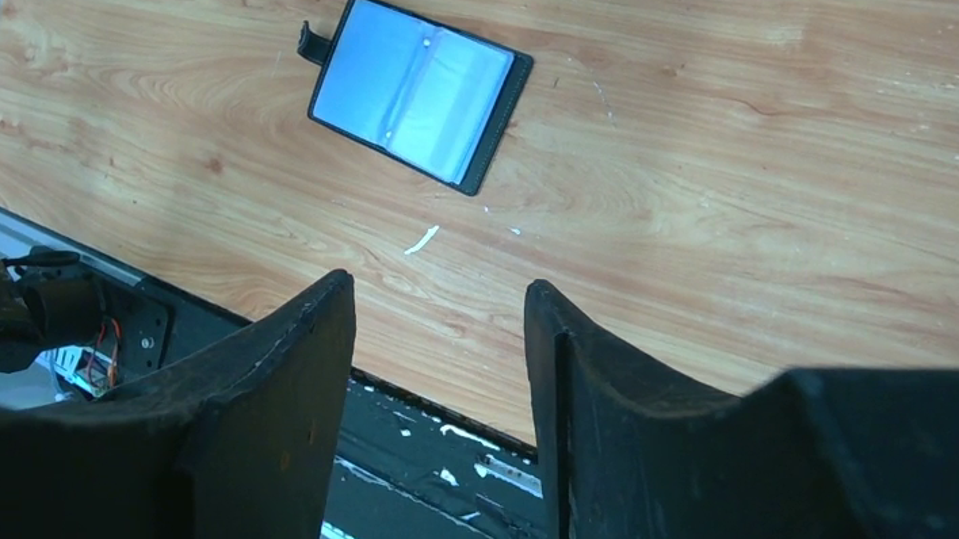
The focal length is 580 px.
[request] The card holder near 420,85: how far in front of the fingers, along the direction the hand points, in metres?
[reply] 0.255 m
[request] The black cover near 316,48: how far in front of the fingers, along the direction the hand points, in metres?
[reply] 0.306 m
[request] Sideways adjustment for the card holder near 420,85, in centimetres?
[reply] 2.3 cm to the left
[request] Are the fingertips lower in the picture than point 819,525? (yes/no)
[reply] no
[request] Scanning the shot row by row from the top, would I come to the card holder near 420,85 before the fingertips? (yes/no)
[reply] yes
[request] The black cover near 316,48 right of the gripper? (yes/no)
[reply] no
